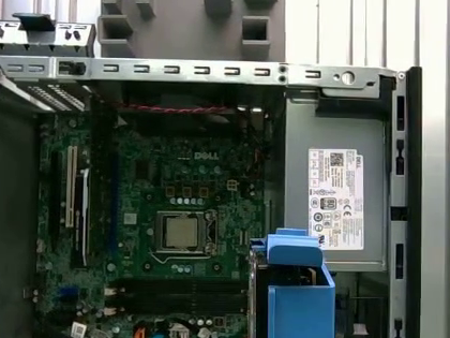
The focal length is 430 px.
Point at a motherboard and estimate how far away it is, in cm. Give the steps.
Position in the image: (152, 207)
Endpoints: (38, 222), (263, 228)
Apparent span = √((263 − 38)² + (228 − 222)²) = 225 px
Actual span ≈ 24.2 cm
Depth = focal length × actual span ÷ apparent span = 430 × 24.2 ÷ 225 = 46.2 cm
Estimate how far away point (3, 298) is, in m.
0.39
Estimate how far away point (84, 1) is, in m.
0.48
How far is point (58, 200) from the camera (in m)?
0.45
